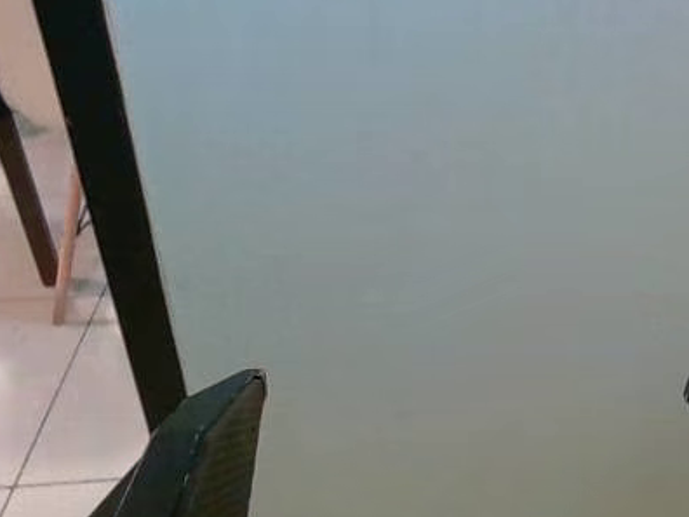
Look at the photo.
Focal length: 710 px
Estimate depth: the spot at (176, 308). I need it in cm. 35 cm.
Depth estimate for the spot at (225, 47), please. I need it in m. 0.28 m.
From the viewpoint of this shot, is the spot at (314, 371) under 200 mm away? Nope.
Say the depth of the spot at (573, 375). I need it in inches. 15 in.
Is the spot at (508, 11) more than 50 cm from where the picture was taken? Nope.
